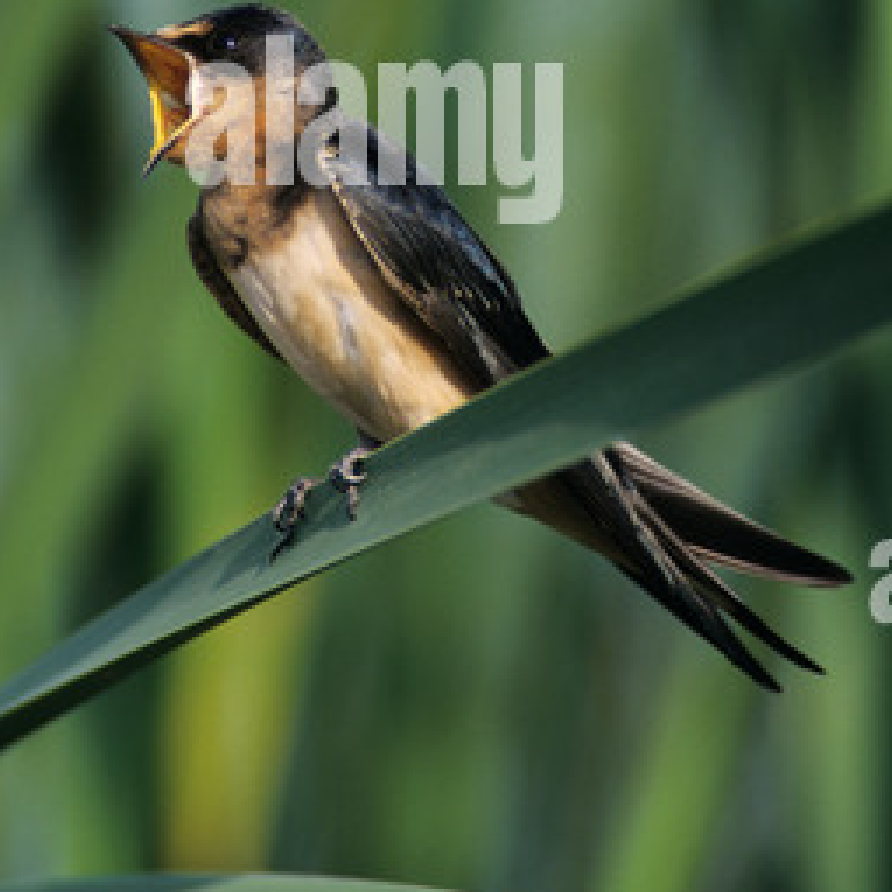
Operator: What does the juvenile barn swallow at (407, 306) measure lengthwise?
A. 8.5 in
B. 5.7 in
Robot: B.
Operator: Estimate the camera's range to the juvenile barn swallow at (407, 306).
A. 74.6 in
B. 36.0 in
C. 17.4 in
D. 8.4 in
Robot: C.
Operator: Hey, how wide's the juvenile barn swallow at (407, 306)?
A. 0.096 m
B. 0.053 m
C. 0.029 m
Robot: B.
